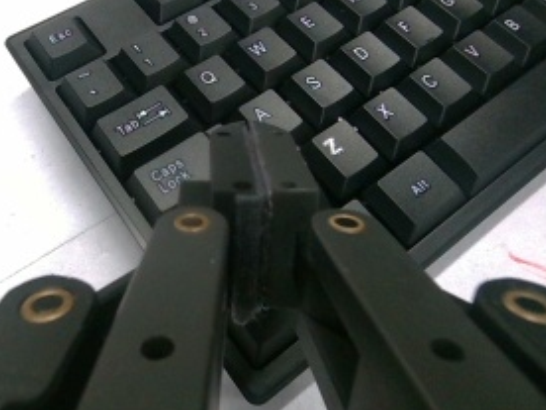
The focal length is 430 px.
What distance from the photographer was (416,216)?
110mm

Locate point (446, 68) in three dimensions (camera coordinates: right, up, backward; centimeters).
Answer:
(4.9, 4.0, -13.1)

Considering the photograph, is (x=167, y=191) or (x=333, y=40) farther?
(x=333, y=40)

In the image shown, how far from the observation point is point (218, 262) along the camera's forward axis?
6.3 centimetres

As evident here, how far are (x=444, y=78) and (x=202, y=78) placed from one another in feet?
0.226

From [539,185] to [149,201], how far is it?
0.116 metres

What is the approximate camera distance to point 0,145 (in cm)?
12.4

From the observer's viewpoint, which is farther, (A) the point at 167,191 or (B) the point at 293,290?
(A) the point at 167,191

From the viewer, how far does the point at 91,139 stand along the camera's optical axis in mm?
114

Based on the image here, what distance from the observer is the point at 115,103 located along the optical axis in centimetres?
11.5

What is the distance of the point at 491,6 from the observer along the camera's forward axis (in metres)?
0.147

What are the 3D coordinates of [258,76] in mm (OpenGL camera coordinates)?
(-5, 37, -124)

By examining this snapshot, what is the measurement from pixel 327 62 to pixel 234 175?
68mm

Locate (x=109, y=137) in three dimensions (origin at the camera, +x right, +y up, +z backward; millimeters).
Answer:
(-42, 18, -107)

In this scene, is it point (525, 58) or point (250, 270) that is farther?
point (525, 58)

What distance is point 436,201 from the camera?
113mm

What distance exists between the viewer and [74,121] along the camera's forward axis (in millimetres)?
112

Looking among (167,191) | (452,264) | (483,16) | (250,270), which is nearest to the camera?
(250,270)

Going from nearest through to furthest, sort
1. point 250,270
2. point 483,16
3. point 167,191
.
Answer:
1. point 250,270
2. point 167,191
3. point 483,16

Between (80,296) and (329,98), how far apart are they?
0.087m

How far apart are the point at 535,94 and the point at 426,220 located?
0.184ft

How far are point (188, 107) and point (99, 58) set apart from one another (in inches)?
1.23

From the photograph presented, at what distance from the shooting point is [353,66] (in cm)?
12.8
